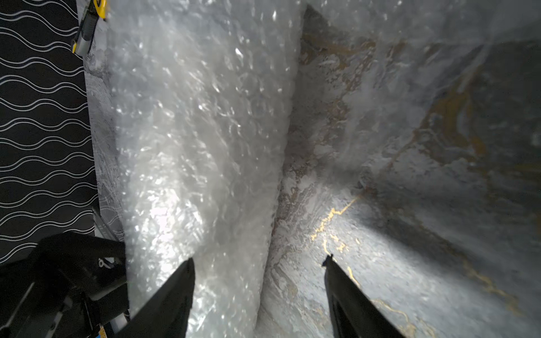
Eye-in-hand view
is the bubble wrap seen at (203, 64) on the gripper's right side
No.

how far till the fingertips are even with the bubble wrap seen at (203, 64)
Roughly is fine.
3cm.

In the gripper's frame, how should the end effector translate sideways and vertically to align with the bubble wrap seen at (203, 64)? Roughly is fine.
Left 3cm, up 9cm.

